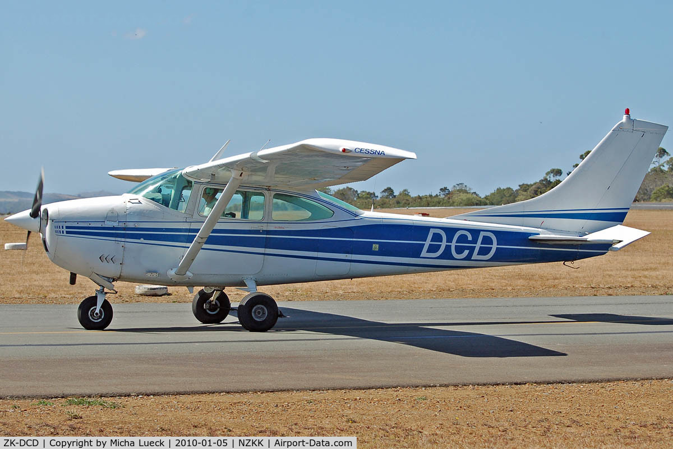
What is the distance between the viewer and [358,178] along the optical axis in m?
10.3

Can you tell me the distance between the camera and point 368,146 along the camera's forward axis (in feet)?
26.3

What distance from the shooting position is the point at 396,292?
16.9 metres

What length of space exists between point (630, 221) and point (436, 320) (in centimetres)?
4927

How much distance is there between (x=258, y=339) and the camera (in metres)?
9.53

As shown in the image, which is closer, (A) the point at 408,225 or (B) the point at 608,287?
(A) the point at 408,225

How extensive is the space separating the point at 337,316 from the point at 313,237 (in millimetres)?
1980

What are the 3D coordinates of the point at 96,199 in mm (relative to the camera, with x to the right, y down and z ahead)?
(-3712, -385, 10234)

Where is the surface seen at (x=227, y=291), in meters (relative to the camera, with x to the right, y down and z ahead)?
(-2.79, 1.72, 16.97)

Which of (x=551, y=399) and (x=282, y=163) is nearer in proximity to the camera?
(x=551, y=399)

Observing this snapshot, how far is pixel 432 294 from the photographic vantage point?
16375mm

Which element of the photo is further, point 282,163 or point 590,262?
point 590,262

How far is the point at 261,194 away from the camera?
10719 millimetres

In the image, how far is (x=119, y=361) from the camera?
773 cm

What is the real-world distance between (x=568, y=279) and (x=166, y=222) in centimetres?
1460

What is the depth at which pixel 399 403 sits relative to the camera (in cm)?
618

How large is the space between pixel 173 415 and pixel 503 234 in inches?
306

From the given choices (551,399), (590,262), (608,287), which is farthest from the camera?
(590,262)

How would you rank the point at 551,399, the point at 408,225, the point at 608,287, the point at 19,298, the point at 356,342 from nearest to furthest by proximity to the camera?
the point at 551,399 → the point at 356,342 → the point at 408,225 → the point at 19,298 → the point at 608,287

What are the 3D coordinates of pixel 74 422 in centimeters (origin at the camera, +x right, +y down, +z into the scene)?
(-210, 158, 530)

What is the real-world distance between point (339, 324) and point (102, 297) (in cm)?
384

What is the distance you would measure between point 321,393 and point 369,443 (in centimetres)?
158

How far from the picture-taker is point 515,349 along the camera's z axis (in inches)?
355
